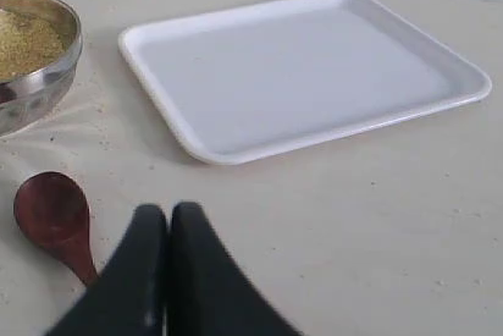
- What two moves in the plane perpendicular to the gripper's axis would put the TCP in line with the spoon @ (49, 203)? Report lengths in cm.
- 7.1 centimetres to the left; 12.0 centimetres down
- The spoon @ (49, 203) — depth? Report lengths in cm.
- roughly 36.1 centimetres
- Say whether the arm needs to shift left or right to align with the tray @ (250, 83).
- right
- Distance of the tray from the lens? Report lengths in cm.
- roughly 48.3 centimetres
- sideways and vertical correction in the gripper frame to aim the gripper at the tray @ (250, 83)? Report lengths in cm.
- 6.7 centimetres to the right; 9.6 centimetres down
